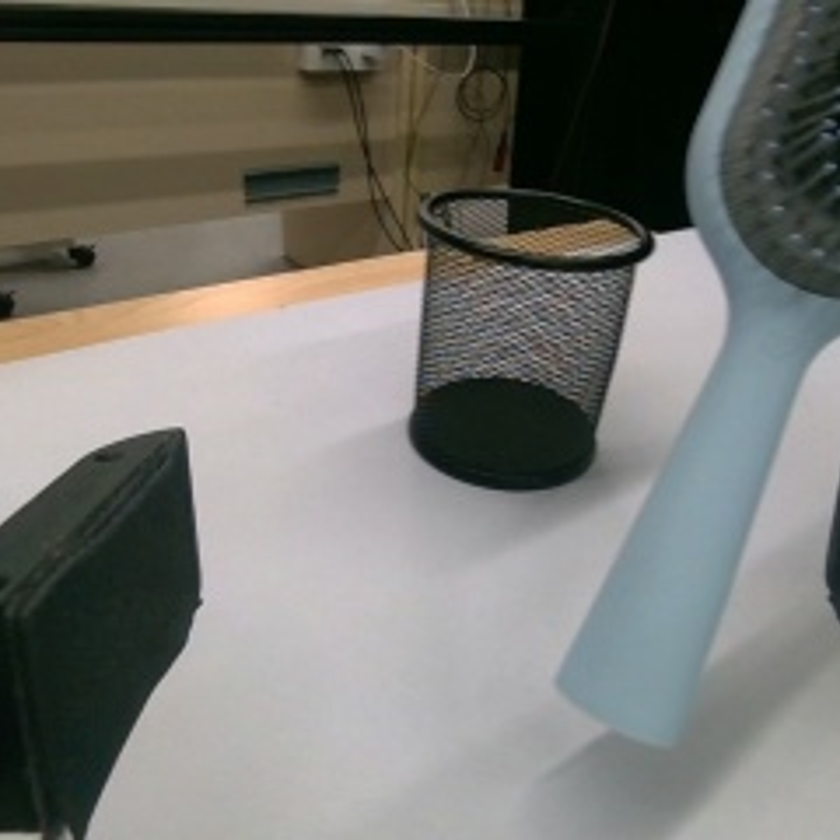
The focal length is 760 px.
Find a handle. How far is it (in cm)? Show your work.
Position in the image: (638, 656)
Opposite edges: (610, 727), (786, 316)
Size in pixels = √((786 - 610)² + (727 - 316)²) = 447 px
True size ≈ 10.5 cm
Distance = focal length × true size / size in pixels = 760 × 10.5 / 447 = 17.9 cm
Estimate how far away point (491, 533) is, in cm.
28.2
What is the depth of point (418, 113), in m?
1.591
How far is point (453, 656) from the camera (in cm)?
23.1
